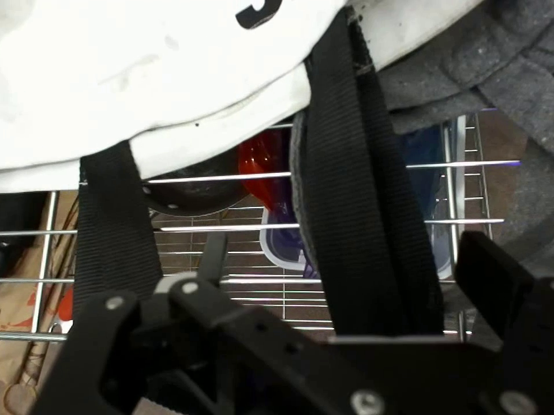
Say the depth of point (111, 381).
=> 8.4 centimeters
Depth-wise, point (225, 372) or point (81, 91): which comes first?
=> point (225, 372)
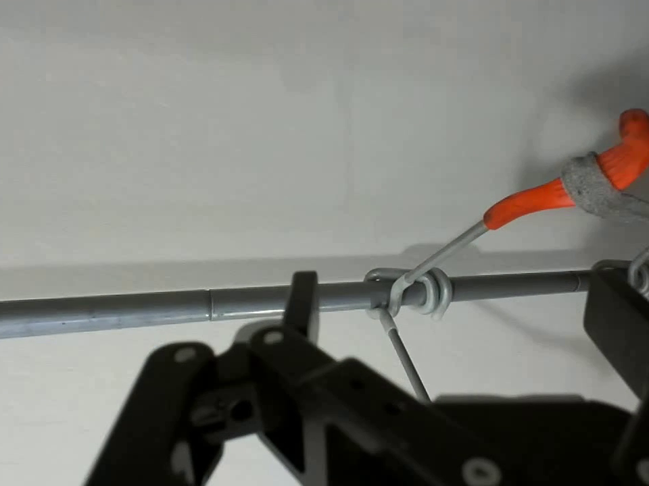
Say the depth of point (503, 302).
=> 76.0 centimeters
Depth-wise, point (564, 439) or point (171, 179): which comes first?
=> point (564, 439)
